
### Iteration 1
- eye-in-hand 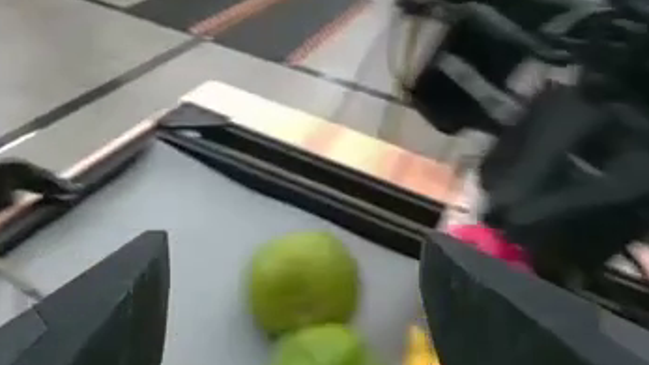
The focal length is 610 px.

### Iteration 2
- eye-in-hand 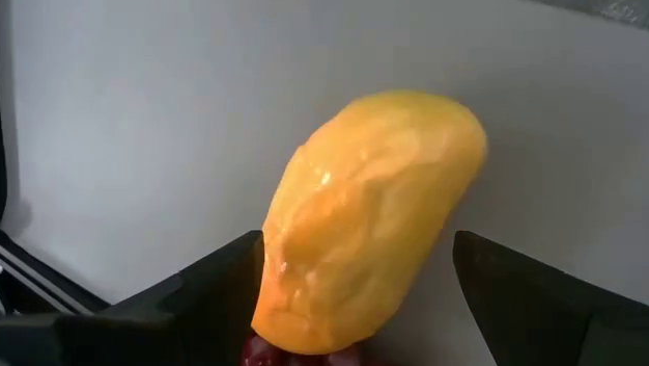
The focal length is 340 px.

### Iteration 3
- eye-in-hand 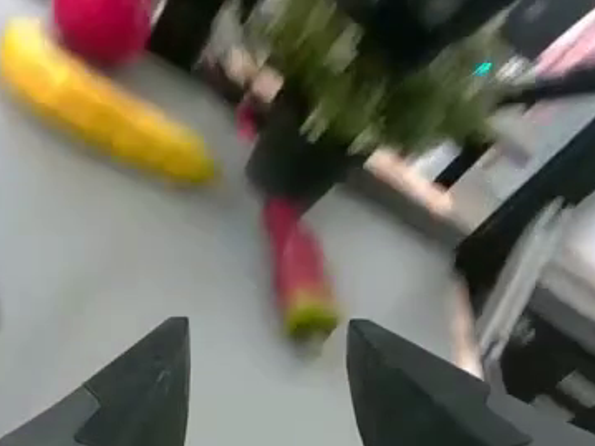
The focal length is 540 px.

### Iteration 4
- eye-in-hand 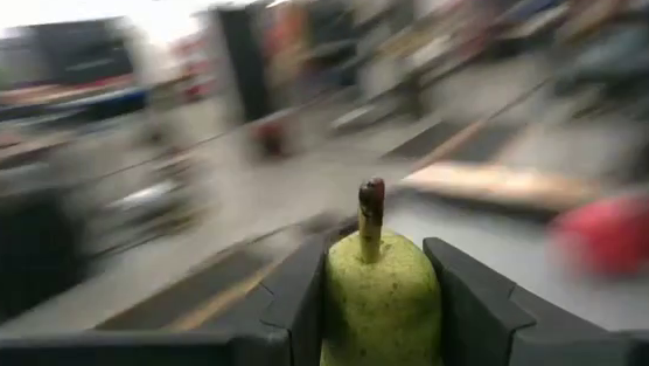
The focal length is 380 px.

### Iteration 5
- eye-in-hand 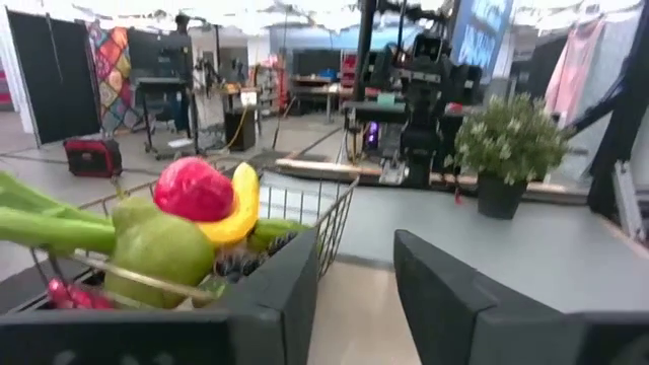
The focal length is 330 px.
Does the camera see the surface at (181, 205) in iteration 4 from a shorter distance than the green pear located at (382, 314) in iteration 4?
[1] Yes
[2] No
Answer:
2
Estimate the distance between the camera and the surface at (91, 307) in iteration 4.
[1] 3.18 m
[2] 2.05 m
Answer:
2
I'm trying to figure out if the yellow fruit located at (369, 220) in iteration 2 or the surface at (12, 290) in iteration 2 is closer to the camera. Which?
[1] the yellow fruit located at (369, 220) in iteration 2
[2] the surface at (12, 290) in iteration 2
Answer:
1
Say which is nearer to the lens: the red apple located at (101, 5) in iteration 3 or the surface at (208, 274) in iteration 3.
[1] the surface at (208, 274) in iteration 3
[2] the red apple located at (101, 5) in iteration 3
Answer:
1
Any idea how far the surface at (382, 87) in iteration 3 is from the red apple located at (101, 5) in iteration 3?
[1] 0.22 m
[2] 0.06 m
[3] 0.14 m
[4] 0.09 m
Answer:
1
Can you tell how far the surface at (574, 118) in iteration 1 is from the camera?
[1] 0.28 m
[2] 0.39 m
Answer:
1
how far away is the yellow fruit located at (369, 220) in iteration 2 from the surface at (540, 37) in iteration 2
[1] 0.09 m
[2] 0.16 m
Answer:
1
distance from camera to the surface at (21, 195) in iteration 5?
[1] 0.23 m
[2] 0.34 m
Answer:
1
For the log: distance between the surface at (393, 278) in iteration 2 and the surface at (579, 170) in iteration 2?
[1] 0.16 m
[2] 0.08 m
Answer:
2
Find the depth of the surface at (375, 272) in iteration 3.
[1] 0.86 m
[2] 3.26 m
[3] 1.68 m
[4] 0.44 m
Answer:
4
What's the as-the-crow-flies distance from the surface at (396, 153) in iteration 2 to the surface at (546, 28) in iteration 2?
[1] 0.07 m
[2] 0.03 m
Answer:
1
